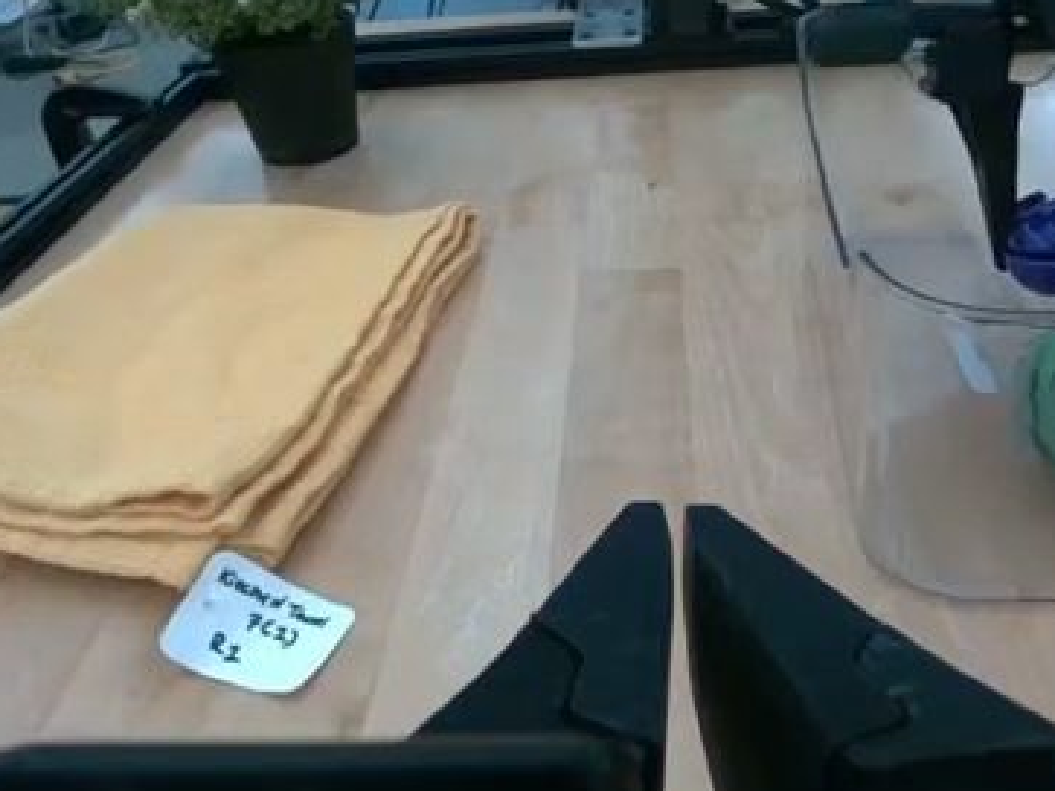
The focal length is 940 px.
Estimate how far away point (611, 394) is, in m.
0.371
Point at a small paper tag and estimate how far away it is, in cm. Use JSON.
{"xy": [254, 629], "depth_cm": 28.7}
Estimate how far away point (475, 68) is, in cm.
67.1
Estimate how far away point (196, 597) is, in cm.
28.9
